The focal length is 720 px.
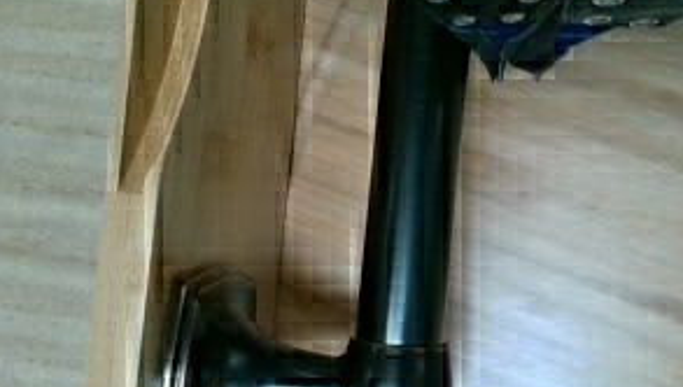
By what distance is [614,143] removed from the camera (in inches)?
8.71

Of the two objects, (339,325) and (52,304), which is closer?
(339,325)

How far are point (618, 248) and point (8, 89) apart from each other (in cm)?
21.9

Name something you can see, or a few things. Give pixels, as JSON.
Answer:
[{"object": "handle bar", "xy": [413, 234]}]

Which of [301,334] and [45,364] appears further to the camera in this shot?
[45,364]

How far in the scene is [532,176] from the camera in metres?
0.227

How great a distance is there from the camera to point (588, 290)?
22.1cm

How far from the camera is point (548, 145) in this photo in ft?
0.741

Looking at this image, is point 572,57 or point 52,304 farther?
point 52,304

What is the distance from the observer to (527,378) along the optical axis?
0.733 ft

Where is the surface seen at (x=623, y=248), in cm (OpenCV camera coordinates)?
(8.7, 1.7, 21.9)

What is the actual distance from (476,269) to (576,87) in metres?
0.066

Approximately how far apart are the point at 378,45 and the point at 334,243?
6.5cm

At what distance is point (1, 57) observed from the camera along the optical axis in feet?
0.882

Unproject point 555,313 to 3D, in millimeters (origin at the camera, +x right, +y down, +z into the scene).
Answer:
(67, 38, 223)

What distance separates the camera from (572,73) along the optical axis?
225mm

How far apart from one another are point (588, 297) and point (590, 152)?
4.5 cm

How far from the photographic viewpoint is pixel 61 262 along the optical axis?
260mm
